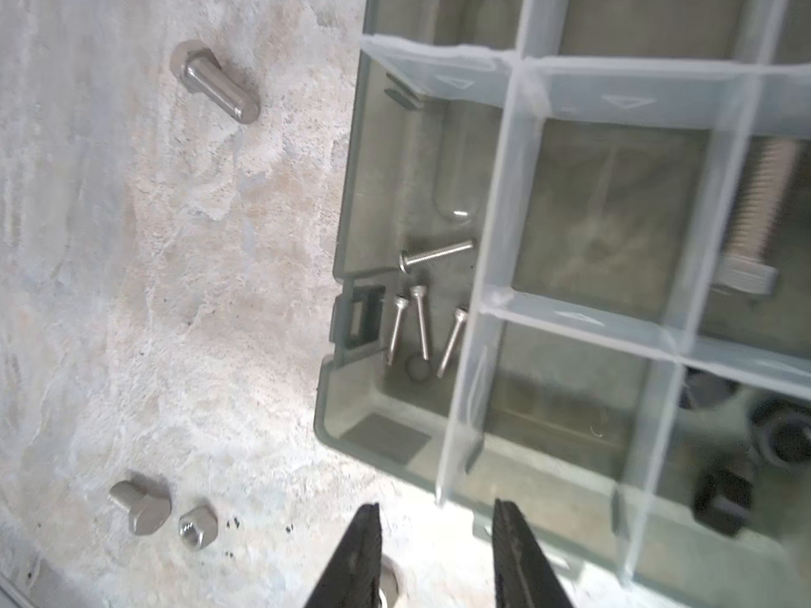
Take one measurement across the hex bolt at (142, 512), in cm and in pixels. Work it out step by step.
Real size ≈ 4.8 cm
Edge pixels: (109, 497), (164, 522)
Apparent size = √((164 - 109)² + (522 - 497)²) = 60 px
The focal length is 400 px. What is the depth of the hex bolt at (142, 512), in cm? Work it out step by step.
Distance = focal length · real size / apparent size = 400 · 4.8 / 60 = 32.0 cm
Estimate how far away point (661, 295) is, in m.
0.165
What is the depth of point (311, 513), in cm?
25.4
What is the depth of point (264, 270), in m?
0.248
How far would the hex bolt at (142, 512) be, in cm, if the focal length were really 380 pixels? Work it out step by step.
Distance = focal length · real size / apparent size = 380 · 4.8 / 60 = 30.4 cm
